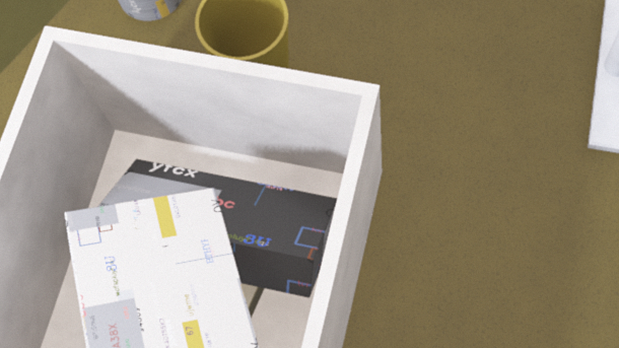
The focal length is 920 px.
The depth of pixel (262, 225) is 0.73 m.
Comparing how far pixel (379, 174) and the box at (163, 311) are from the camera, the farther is pixel (379, 174).
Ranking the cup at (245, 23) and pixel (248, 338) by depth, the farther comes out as the cup at (245, 23).
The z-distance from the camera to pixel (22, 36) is 1.84 m.
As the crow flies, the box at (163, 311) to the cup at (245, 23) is 0.31 m.
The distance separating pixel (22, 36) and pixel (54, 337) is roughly 1.19 m.
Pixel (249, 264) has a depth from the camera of 0.72 m.
